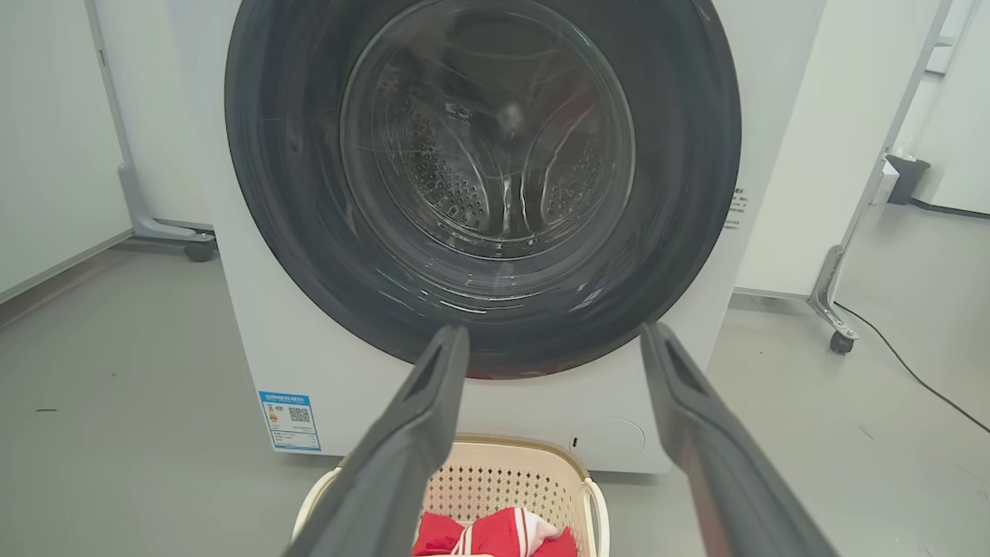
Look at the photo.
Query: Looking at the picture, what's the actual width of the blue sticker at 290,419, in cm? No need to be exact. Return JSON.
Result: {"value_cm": 6}
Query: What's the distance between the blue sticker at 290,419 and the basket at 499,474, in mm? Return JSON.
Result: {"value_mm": 292}
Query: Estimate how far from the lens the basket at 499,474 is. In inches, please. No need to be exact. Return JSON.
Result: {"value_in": 20}
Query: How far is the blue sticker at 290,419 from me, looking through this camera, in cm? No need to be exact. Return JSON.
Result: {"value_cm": 58}
